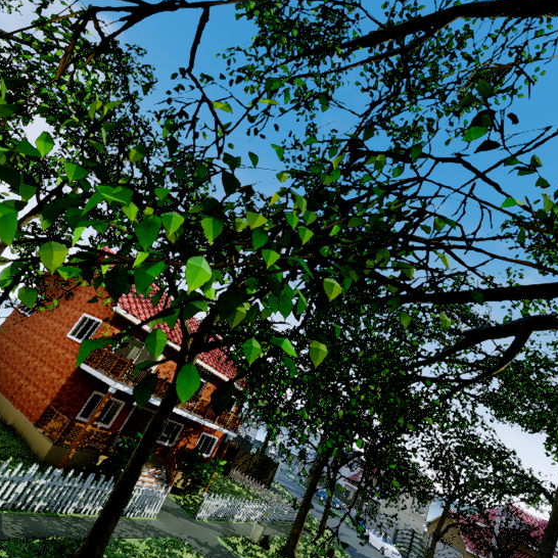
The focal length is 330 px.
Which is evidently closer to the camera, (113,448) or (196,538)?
(196,538)

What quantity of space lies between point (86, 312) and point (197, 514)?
1166cm

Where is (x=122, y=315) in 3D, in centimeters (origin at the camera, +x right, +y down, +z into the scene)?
(-778, 181, 1661)

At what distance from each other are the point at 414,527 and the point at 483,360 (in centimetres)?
4517

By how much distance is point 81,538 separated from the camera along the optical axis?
31.7 feet

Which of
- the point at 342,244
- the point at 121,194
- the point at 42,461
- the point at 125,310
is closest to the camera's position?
the point at 121,194

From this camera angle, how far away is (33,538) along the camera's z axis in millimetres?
8695

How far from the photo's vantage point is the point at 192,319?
26.1 m

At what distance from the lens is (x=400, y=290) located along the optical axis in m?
2.34

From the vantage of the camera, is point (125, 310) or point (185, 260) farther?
point (125, 310)

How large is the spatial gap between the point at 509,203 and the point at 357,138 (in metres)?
1.12

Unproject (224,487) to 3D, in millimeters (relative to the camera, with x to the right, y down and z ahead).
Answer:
(-3928, 15207, 23737)

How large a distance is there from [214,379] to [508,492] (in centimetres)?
1834

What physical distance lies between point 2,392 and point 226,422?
11.5 metres

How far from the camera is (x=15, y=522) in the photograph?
8990 millimetres

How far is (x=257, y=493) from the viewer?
1036 inches

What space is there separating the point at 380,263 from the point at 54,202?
154 centimetres

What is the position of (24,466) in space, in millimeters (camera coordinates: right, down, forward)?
(-9112, 6726, 11994)

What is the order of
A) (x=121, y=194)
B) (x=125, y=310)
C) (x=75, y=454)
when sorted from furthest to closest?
1. (x=125, y=310)
2. (x=75, y=454)
3. (x=121, y=194)

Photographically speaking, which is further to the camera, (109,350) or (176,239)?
(109,350)

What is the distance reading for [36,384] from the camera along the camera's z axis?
16.1 metres

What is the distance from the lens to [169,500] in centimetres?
1609

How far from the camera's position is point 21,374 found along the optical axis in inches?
672
